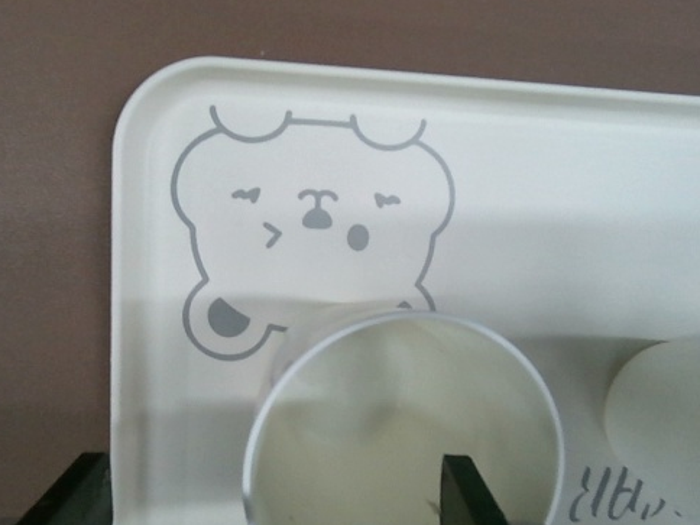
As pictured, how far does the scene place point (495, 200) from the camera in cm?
21.8

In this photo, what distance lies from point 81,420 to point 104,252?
61mm

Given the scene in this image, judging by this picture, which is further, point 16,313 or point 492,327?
point 492,327

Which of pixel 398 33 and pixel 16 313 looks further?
pixel 398 33

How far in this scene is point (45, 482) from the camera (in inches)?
7.60

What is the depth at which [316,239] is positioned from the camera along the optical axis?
0.672ft

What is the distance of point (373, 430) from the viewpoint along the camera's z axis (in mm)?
204

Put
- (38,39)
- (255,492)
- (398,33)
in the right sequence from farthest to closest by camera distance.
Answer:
(398,33)
(38,39)
(255,492)

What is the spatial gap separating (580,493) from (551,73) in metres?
0.17

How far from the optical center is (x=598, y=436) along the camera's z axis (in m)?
0.23

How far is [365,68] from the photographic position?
209 millimetres

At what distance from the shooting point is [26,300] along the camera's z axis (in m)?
0.19

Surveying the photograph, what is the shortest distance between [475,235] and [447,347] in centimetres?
4.8

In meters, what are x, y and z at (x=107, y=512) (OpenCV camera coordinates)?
(-0.065, 0.067, 0.144)

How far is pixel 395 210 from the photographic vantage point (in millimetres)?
210

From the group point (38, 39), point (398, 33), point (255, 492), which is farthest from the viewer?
point (398, 33)

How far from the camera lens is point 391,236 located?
0.21m

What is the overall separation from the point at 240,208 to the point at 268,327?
0.04 m

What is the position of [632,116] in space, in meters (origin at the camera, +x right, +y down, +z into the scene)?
(0.110, -0.057, 0.226)

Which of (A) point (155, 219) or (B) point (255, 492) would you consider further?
(A) point (155, 219)

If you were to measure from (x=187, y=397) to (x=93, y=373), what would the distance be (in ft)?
0.11

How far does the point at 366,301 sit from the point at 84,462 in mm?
110

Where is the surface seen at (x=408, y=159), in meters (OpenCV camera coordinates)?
(0.021, -0.038, 0.210)
